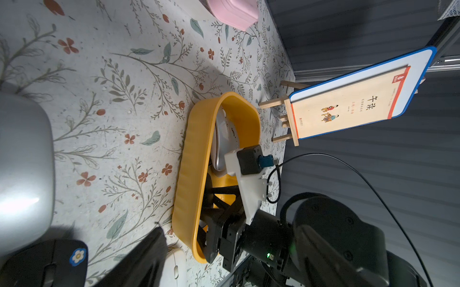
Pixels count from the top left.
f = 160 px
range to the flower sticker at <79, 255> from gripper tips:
154 mm
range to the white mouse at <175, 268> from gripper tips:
208 mm
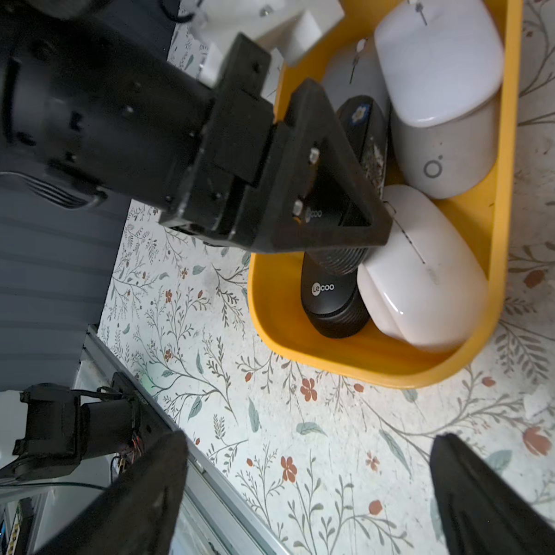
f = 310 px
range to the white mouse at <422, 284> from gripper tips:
105 mm
